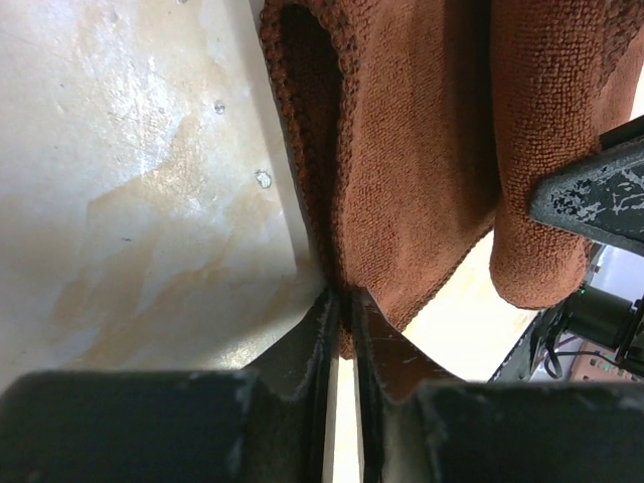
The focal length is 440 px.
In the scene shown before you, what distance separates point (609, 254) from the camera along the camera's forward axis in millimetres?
551

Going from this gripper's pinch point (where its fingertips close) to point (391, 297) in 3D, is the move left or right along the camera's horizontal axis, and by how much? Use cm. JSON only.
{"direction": "right", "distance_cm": 1.9}

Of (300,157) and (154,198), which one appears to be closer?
(154,198)

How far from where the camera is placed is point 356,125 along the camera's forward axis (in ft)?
0.384

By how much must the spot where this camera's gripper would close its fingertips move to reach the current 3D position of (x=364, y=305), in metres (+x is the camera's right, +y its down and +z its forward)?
(0.004, -0.001, -0.025)

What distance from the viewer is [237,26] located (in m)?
0.094

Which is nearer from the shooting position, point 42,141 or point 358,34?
point 42,141

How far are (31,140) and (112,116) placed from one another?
0.046 feet

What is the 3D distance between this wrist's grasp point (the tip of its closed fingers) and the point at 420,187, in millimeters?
48

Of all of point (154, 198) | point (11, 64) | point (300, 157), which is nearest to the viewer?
point (11, 64)

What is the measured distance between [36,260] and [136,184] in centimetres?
2.3

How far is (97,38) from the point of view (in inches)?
3.04

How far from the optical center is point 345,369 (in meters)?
0.180

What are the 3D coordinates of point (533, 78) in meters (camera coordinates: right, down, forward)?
(0.057, -0.044, 0.114)

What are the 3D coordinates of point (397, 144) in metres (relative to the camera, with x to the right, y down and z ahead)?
(0.024, -0.031, 0.138)

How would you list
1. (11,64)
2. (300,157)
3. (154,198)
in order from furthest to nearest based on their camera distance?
1. (300,157)
2. (154,198)
3. (11,64)

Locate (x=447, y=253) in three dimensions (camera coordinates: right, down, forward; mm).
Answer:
(56, 5, 193)

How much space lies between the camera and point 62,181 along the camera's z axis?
0.266 ft

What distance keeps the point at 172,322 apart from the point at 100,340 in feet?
0.056

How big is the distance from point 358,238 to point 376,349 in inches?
2.10

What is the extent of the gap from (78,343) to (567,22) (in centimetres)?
13.6

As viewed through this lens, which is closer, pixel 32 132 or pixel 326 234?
pixel 32 132

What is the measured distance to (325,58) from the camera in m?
0.108

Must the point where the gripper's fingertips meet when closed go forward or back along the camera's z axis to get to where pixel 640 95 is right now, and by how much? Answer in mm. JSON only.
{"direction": "forward", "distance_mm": 286}

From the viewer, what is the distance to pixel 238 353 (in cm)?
13.1

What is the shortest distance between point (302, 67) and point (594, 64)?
2.94 inches

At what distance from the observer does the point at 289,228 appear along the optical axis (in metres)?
0.128
